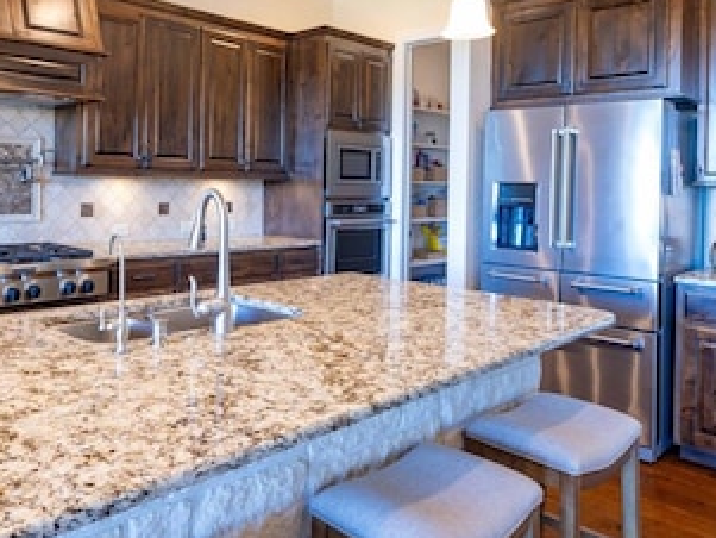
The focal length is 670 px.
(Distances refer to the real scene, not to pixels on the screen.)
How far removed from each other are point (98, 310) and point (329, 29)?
317 centimetres

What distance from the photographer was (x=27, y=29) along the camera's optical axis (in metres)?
2.95

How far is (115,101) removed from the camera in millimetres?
3651

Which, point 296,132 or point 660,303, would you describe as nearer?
point 660,303

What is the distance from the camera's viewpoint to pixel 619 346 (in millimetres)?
3591

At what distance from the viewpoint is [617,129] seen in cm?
349

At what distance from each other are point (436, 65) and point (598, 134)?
3.14 metres

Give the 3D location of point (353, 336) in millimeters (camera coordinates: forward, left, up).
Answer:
(1750, 25, -163)

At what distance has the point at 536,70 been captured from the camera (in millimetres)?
3844

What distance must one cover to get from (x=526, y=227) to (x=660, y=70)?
1017 millimetres

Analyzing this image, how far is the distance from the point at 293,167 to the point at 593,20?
211cm

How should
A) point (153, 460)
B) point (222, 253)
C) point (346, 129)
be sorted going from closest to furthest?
point (153, 460) < point (222, 253) < point (346, 129)

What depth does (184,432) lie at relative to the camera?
1.06 meters

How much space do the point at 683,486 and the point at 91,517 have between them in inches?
122

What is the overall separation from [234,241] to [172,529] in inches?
129

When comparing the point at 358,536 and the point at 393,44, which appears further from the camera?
the point at 393,44

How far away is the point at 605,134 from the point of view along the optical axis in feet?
11.6

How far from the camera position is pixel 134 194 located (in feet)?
13.6

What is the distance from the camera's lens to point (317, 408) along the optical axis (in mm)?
1207

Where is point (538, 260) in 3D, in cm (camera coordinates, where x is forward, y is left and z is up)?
(380, -94, 7)

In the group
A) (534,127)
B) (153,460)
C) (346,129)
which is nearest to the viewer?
(153,460)

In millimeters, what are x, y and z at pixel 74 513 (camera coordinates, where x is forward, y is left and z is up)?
(809, 345, -291)
